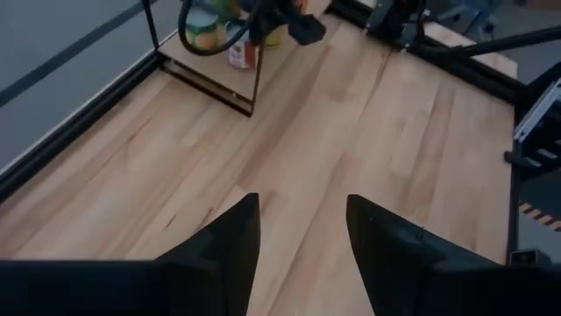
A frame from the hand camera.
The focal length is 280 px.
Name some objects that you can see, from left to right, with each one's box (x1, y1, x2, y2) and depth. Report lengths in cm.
- wooden shelf with black frame: [143, 0, 296, 117]; 49.7 cm
- green and orange can: [185, 7, 218, 49]; 48.0 cm

